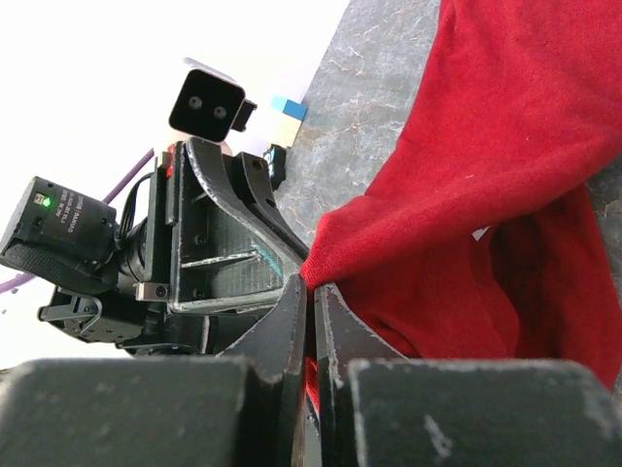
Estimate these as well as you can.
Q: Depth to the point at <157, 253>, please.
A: 23.3 centimetres, roughly.
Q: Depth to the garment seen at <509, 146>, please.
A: 24.1 centimetres, roughly.
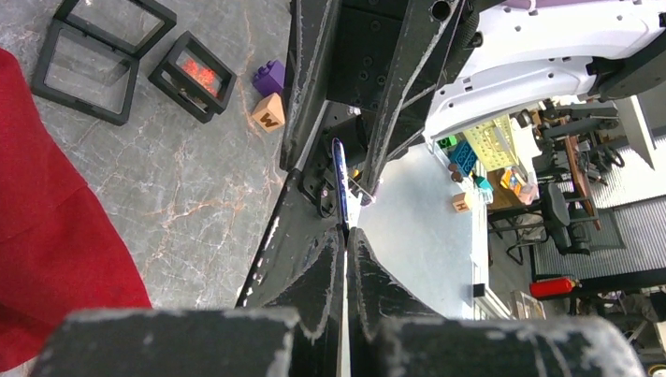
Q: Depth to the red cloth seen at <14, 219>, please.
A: 22.3 centimetres, roughly.
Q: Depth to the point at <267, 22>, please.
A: 55.9 centimetres, roughly.
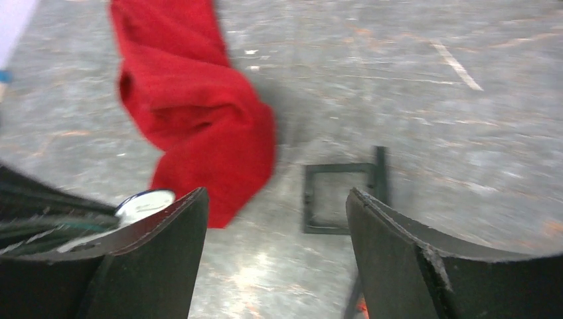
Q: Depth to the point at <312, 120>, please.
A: 31.9 centimetres, roughly.
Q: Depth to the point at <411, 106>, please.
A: 28.8 centimetres, roughly.
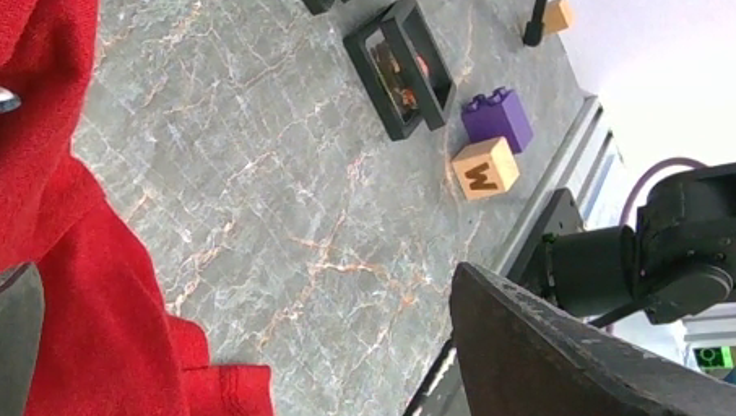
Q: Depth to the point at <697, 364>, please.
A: 89.6 centimetres, roughly.
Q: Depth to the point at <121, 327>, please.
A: 20.1 centimetres, roughly.
